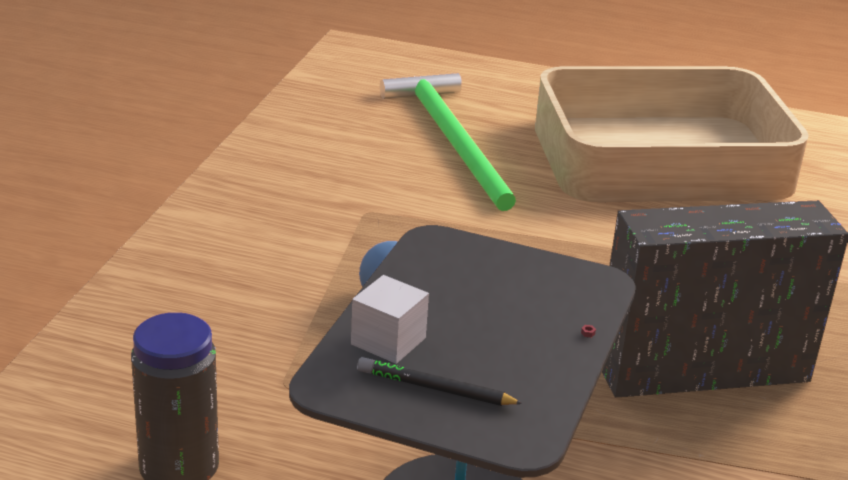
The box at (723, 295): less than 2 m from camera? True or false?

True

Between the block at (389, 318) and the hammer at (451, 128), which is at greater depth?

The hammer

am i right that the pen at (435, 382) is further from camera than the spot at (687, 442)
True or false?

False

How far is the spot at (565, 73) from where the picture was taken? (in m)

1.7 m

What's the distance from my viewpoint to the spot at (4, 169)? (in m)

3.0 m

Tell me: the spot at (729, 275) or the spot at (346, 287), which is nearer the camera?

The spot at (729, 275)

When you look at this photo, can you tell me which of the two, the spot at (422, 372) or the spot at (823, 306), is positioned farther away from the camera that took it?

The spot at (823, 306)

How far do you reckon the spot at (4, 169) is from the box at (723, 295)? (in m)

2.2 m

